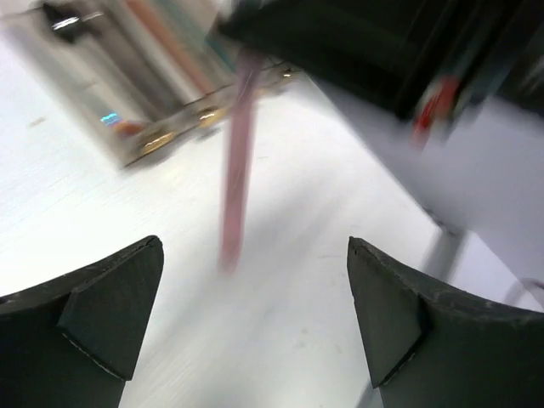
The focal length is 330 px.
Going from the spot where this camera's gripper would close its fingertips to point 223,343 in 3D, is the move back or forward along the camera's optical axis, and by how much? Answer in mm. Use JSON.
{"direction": "forward", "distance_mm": 201}

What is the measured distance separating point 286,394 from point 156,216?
24.1 cm

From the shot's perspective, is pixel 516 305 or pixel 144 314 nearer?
pixel 144 314

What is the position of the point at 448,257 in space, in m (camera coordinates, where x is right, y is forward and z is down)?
(0.315, 0.572, 0.088)

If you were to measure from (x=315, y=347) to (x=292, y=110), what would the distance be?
1.149 feet

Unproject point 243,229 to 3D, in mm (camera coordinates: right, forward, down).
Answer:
(-27, 413, 27)

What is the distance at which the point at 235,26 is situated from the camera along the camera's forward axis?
0.131 metres

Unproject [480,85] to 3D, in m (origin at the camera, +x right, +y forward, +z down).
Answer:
(0.075, 0.116, -0.043)

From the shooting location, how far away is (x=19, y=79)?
1.172ft

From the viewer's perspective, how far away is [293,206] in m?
0.462

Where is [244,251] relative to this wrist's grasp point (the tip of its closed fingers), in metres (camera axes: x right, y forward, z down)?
(-0.020, 0.253, 0.036)

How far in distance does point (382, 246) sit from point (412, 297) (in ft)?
1.485

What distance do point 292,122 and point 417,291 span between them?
1.529ft

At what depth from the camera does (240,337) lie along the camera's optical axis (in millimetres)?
361

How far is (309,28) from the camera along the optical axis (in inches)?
5.08

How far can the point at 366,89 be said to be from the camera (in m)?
0.133

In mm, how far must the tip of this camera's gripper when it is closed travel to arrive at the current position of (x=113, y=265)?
62

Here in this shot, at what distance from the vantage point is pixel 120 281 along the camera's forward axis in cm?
10.7

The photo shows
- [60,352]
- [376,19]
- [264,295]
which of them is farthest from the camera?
[264,295]

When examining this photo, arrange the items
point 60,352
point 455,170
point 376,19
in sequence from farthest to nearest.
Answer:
point 455,170
point 376,19
point 60,352

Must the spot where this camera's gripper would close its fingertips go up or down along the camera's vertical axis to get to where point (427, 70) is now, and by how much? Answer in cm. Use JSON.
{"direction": "up", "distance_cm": 6.6}

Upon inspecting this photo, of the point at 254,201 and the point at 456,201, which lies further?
the point at 456,201

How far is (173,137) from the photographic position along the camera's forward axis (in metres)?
0.405

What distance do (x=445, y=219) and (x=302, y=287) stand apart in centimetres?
38.7

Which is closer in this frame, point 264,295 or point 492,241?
point 264,295

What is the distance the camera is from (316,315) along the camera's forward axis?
413mm

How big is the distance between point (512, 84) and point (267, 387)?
341mm
